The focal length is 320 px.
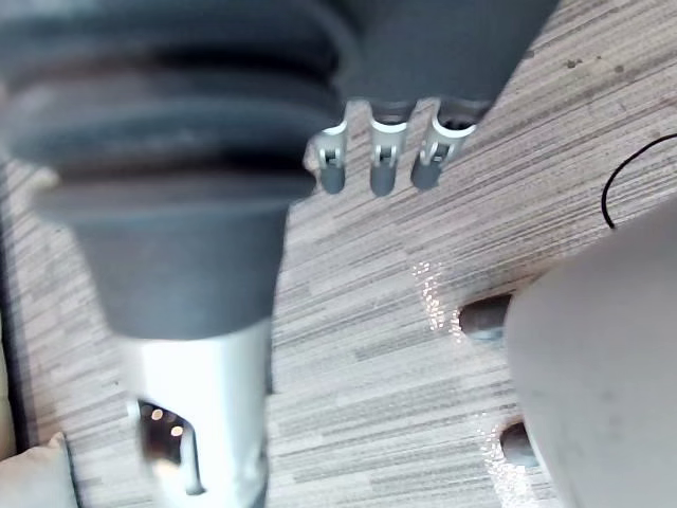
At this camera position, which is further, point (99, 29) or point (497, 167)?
point (497, 167)

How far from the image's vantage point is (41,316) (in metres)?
1.03

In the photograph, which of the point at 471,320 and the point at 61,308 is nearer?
the point at 471,320

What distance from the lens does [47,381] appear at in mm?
988

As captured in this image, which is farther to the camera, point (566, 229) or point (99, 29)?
point (566, 229)

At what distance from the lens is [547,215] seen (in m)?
0.55

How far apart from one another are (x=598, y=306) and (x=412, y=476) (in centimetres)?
52.2

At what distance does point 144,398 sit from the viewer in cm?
6.7

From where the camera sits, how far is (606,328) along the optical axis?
18.0 centimetres

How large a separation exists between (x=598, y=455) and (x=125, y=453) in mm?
1029

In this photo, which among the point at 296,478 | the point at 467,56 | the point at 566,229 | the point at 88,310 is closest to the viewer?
the point at 467,56

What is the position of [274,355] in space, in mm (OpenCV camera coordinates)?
(-121, 193, 697)

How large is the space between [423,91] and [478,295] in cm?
55.9

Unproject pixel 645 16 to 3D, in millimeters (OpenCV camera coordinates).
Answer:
(545, -432, 518)

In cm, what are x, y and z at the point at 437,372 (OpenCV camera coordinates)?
(19.4, 18.9, 57.2)

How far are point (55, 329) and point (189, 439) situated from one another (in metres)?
1.26

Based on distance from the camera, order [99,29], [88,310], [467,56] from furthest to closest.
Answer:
[88,310] > [467,56] > [99,29]

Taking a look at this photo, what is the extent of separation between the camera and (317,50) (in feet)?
0.16

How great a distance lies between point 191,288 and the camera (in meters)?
0.06

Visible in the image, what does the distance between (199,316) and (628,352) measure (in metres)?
0.21

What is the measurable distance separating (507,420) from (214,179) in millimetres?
631

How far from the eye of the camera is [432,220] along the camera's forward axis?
60.9cm

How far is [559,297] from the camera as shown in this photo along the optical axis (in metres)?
0.22
